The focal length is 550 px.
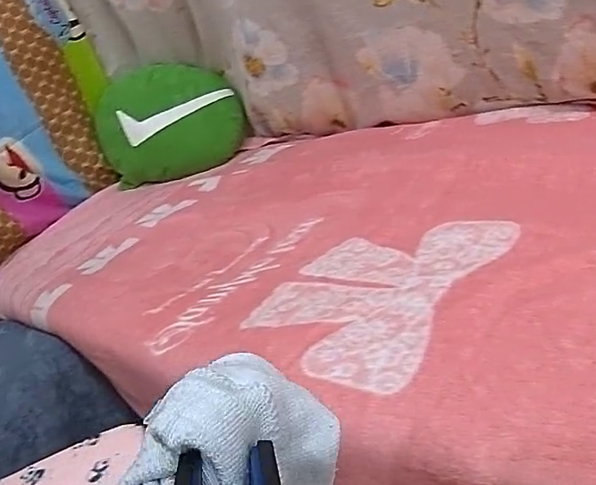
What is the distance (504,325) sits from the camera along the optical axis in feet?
1.39

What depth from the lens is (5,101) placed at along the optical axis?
3.483ft

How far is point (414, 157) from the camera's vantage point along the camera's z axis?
82.0 cm

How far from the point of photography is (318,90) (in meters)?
1.11

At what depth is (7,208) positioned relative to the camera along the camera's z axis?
1.07 metres

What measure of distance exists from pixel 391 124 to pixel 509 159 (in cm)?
40.2

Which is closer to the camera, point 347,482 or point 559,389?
point 559,389

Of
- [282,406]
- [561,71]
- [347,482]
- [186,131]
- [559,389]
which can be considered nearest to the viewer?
[282,406]

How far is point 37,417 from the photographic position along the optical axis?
0.75 metres

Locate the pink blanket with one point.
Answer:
(582, 357)

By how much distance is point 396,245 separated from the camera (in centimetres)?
60.1

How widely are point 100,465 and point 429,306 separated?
34.9 cm

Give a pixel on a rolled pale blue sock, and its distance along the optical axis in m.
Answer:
[251,411], 0.124 m

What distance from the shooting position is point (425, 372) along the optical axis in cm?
40.4

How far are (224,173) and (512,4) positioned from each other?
638 mm

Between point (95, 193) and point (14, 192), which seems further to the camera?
point (95, 193)

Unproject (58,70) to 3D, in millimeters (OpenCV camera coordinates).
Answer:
(-535, -417, 1161)

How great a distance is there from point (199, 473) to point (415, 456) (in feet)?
0.89

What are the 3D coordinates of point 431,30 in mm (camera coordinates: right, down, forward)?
(228, -358, 869)
